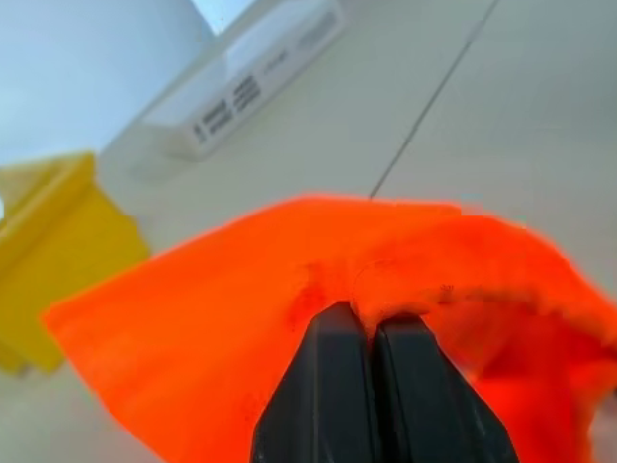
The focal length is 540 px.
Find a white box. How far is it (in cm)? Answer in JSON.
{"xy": [230, 90], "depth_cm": 42.9}
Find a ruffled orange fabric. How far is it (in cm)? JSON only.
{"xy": [432, 260], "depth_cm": 9.7}
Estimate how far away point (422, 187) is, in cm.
26.8
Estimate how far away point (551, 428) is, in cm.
12.2
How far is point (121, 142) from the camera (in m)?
0.563
